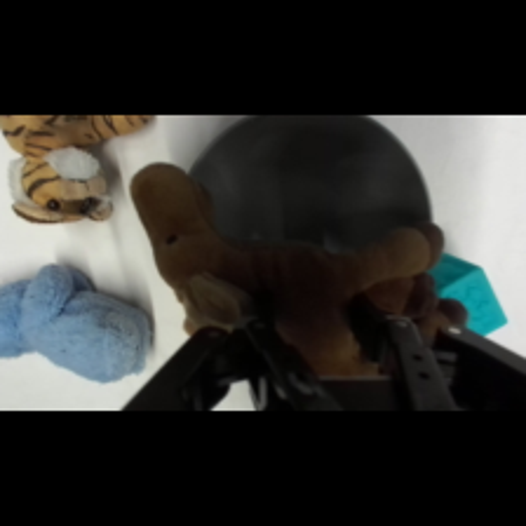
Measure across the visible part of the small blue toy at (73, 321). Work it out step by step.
Actual size: about 7.6 cm
Edge pixels: (62, 367), (85, 278)
Size in pixels = sqrt((85 - 62)^2 + (367 - 278)^2) = 92 px
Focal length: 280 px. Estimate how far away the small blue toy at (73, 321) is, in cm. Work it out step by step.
Distance from the camera = focal length * actual size / size in pixels = 280 * 7.6 / 92 = 23.1 cm
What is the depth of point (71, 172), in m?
0.189
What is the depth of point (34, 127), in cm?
17.8
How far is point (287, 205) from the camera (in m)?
0.237
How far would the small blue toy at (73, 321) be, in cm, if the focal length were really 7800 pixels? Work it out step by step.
Distance from the camera = focal length * actual size / size in pixels = 7800 * 7.6 / 92 = 644.3 cm
